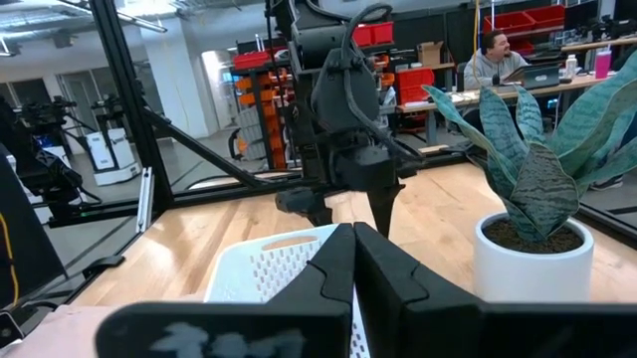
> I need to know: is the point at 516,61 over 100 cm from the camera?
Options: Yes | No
Yes
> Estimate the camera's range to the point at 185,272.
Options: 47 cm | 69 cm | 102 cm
47 cm
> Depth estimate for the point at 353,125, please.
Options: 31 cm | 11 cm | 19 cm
31 cm
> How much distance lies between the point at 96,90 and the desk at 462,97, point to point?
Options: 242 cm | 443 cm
443 cm
